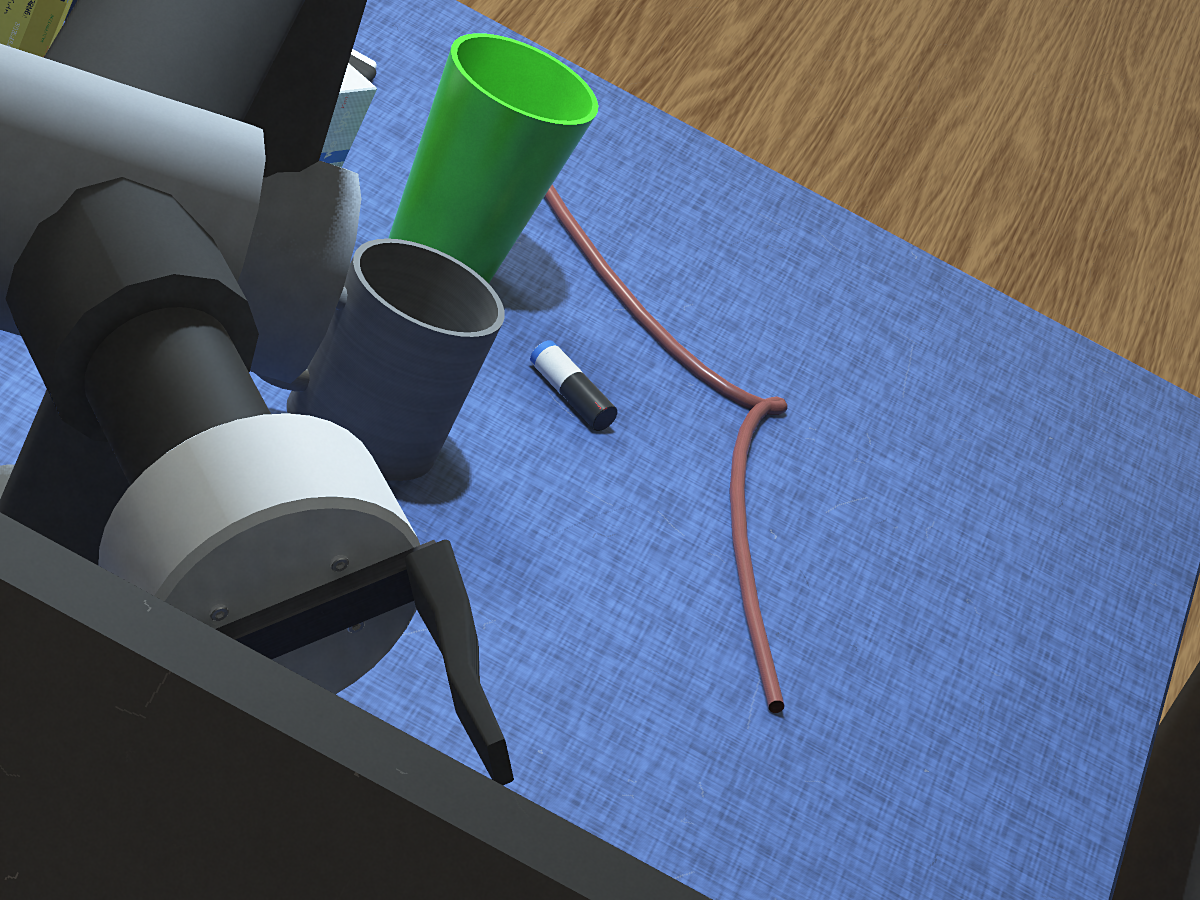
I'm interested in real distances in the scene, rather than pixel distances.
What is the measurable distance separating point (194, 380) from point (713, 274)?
0.897 m

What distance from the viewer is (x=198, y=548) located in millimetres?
978

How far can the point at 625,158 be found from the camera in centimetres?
198.4

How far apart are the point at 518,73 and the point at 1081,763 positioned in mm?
416

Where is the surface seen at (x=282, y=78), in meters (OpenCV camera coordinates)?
(-0.111, -0.130, 1.334)

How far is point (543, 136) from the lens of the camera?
173.2 cm

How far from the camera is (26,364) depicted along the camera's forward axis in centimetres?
158.4

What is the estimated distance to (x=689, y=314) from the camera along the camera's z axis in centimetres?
187.1

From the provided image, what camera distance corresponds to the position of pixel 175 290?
1062mm

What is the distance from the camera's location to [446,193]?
175.4 centimetres

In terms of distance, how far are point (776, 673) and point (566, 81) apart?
0.324 meters

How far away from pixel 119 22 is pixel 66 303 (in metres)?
0.120

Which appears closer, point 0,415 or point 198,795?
point 198,795

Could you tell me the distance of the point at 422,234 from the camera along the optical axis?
177.0cm

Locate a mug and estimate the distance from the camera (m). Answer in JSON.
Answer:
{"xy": [400, 353], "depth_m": 1.593}

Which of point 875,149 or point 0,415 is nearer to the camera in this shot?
point 0,415

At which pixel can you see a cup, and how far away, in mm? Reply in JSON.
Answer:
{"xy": [491, 148], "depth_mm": 1735}

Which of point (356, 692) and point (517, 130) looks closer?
point (356, 692)

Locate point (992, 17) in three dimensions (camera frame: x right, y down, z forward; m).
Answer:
(0.424, -0.467, 4.128)
